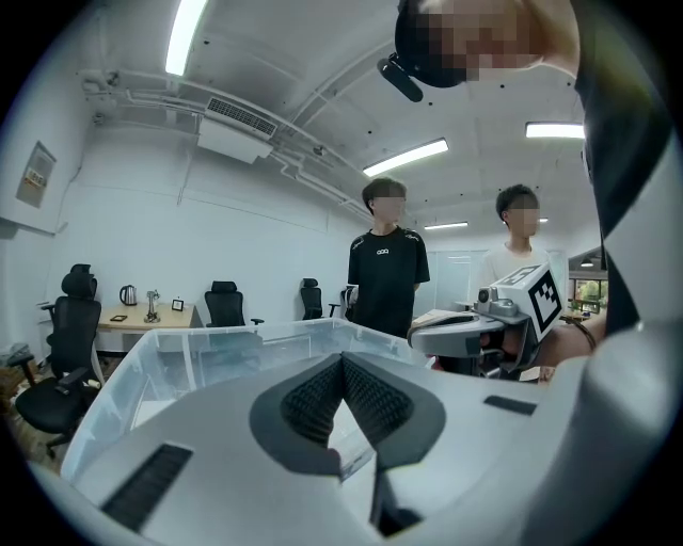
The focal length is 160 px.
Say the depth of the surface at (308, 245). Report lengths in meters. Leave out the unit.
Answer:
3.09
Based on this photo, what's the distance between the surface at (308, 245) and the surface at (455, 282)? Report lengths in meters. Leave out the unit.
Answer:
4.52
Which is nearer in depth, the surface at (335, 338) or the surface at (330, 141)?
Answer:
surface at (335, 338)
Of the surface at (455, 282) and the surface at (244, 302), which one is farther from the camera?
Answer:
surface at (455, 282)
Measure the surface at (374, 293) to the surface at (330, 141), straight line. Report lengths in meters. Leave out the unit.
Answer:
3.02
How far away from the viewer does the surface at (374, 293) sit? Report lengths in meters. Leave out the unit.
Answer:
0.90
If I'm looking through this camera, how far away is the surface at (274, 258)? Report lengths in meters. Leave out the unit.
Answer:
2.58
